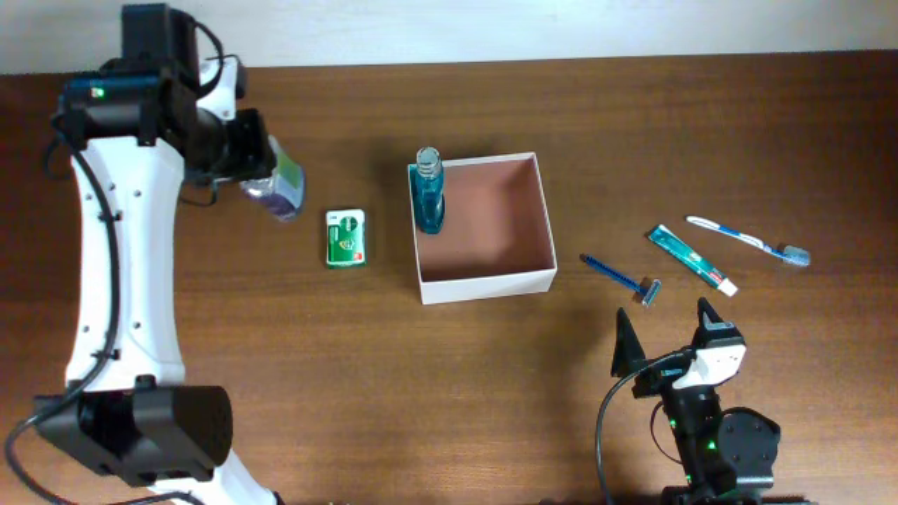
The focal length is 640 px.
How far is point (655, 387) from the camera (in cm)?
71.4
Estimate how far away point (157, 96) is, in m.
0.47
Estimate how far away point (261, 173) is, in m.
0.66
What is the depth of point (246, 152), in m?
0.64
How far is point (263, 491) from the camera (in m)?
0.67
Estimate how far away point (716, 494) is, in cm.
63.0
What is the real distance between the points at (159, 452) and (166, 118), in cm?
24.8
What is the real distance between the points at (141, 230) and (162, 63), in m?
0.16
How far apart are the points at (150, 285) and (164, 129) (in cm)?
11.8
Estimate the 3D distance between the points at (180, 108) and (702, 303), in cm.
60.3
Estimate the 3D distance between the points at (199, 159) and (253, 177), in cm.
8.0
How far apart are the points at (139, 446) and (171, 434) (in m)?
0.06
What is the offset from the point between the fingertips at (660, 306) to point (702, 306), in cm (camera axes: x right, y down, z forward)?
4.9, 0.0, -0.5
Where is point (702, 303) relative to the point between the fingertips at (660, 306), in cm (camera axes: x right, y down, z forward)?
4.9, -0.4, -0.6
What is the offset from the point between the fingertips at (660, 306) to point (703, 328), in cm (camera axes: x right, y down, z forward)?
5.2, 2.7, 0.0
